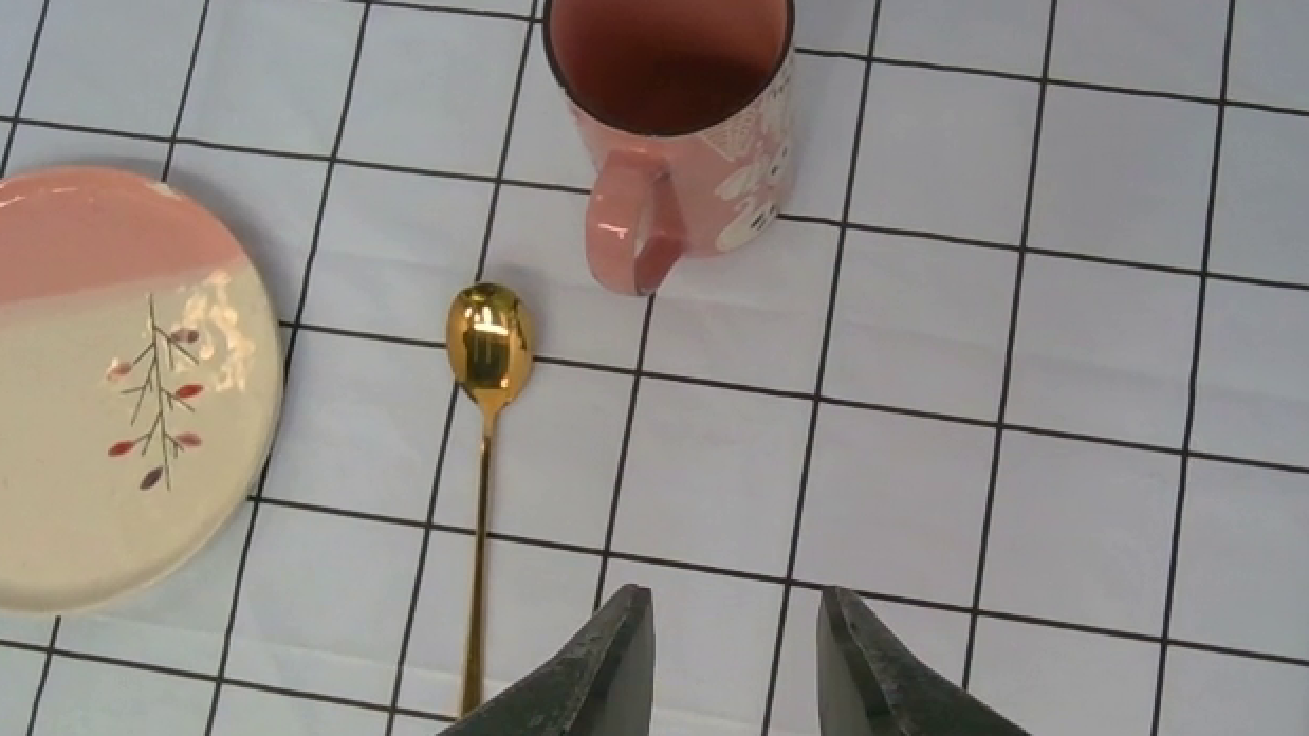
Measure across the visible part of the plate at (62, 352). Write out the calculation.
True span ≈ 20.8 cm
Opposite edges: (62, 170), (62, 612)
Apparent span = 612 − 170 = 442 px
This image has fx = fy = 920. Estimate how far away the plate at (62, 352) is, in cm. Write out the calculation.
Distance = focal length × true span / apparent span = 920 × 20.8 / 442 = 43.3 cm
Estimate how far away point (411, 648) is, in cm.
40.4
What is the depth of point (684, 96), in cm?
39.4
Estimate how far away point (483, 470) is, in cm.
41.0
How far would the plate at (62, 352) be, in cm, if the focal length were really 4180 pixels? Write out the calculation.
Distance = focal length × true span / apparent span = 4180 × 20.8 / 442 = 196.7 cm
